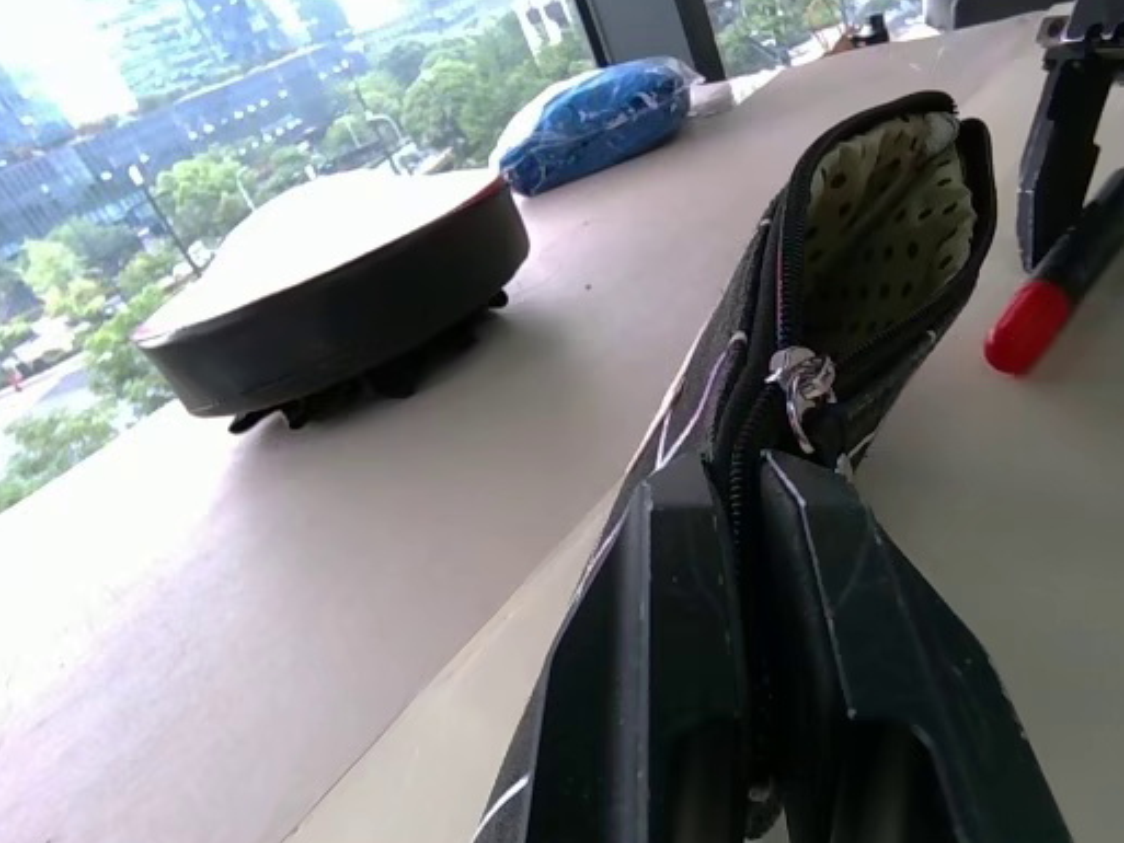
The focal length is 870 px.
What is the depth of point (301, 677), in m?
0.25
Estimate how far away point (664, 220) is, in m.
0.49
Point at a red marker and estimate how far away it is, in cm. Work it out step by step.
Position in the image: (1081, 257)
Edge pixels: (1048, 253), (1092, 286)
Size in the image = sqrt((1092 - 1048)^2 + (286 - 253)^2) = 55 px
Physical size: about 1.6 cm
Distance from the camera = focal length * physical size / size in the image = 870 * 1.6 / 55 = 25.3 cm
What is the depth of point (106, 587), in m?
0.34
